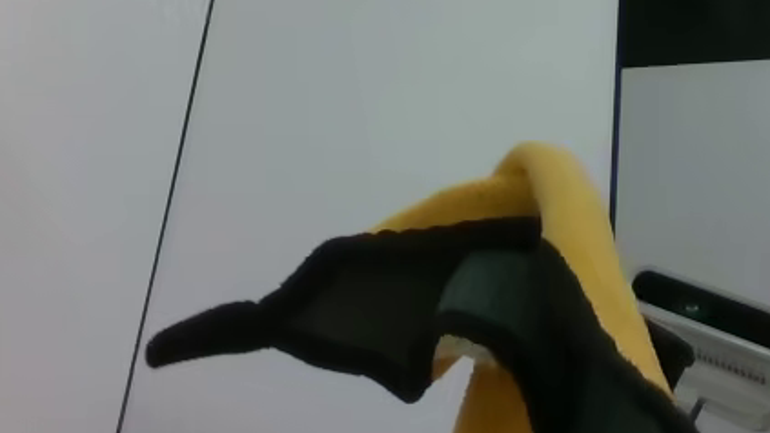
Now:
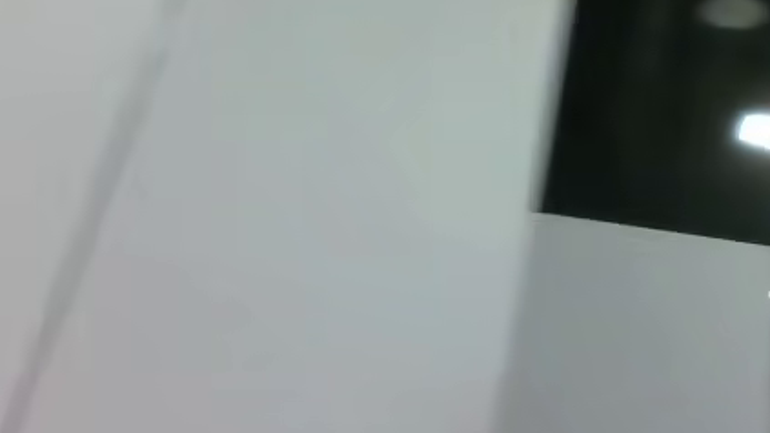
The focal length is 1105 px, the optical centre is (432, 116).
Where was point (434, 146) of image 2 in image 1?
out of view
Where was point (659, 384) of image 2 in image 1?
out of view
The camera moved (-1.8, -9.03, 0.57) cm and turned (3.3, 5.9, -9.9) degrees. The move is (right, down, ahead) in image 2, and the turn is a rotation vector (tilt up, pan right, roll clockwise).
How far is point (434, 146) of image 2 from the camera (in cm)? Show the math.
In image 1: out of view, so can't triangulate
Depth ~ 111.6 cm
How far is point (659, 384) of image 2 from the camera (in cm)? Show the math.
In image 1: out of view, so can't triangulate
Depth ~ 155.5 cm
